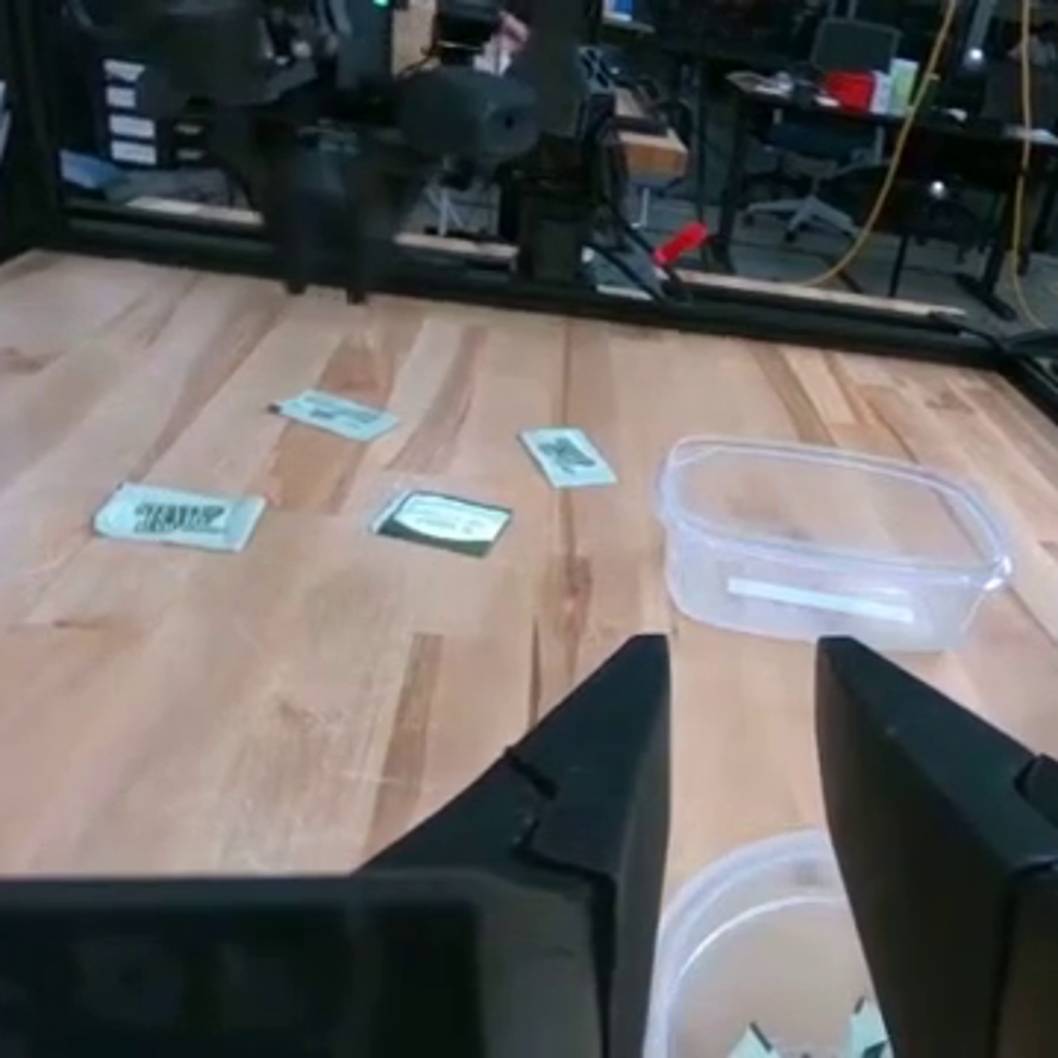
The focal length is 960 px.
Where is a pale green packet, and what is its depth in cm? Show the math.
Position in the image: (160, 515)
Edges: (102, 509), (254, 525)
Size in the image = sqrt((254 - 102)**2 + (525 - 509)**2) = 153 px
Physical size ~ 6.1 cm
Depth = focal length * physical size / size in the image = 960 * 6.1 / 153 = 38.3 cm
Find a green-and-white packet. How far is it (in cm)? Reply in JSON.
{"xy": [342, 415], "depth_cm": 50.8}
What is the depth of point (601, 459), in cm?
51.0
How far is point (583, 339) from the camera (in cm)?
67.9
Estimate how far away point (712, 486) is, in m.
0.501
